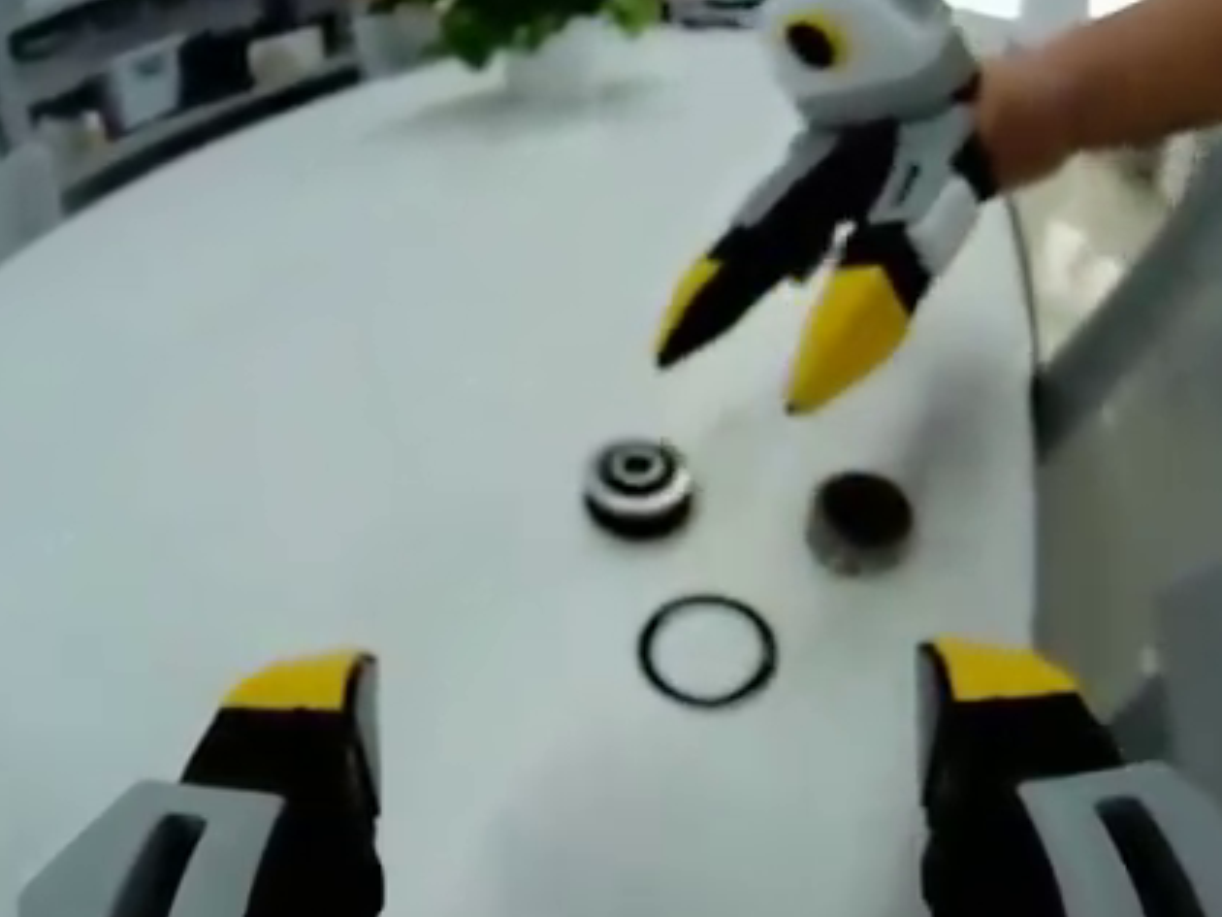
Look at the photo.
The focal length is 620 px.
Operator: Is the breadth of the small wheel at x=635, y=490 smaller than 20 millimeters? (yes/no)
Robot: No.
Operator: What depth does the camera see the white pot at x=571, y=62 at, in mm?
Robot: 774 millimeters.
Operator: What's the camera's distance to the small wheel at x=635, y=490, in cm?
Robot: 23.0 centimeters.
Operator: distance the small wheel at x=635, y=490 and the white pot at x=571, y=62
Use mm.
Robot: 723 millimeters.
